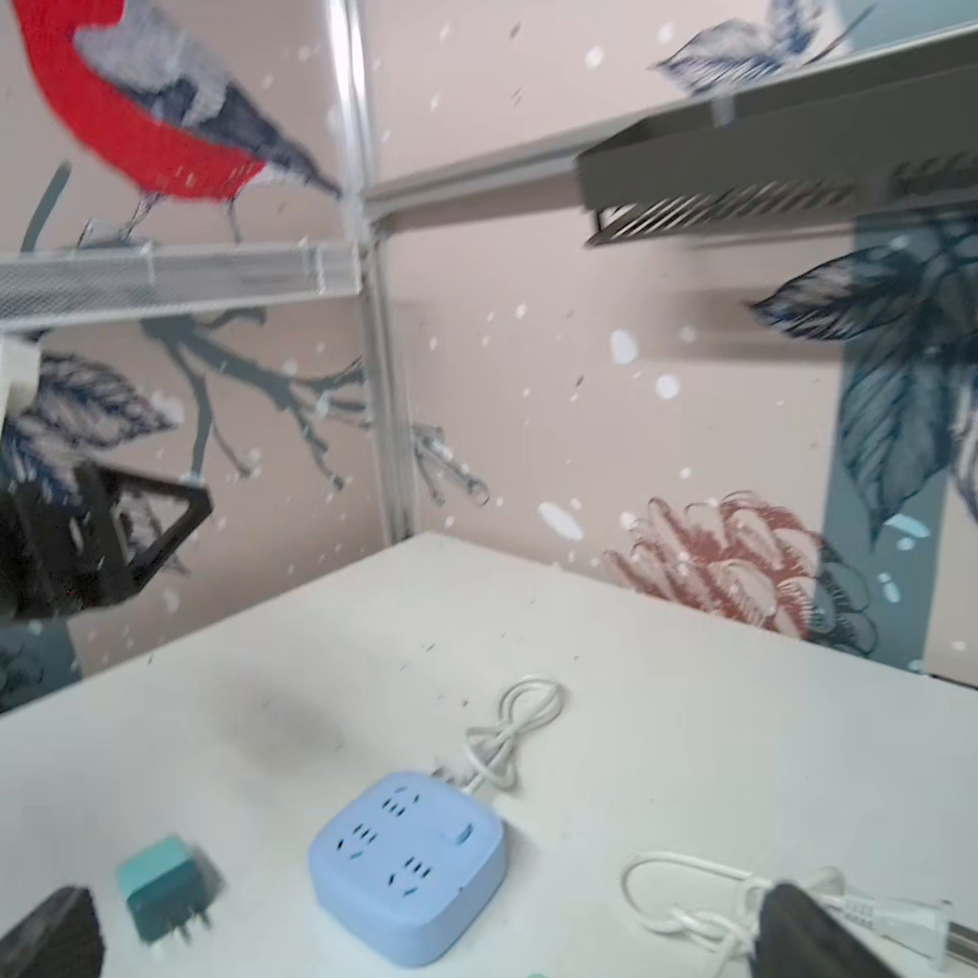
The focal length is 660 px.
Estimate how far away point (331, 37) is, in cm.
80.1
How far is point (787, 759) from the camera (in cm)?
46.1
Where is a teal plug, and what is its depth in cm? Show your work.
Position in the image: (157, 878)
Edges: (143, 850), (182, 925)
Apparent size = √((182 - 143)² + (925 - 850)²) = 85 px
Real size ≈ 4.8 cm
Depth = focal length · real size / apparent size = 660 · 4.8 / 85 = 37.3 cm
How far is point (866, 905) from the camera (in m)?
0.340
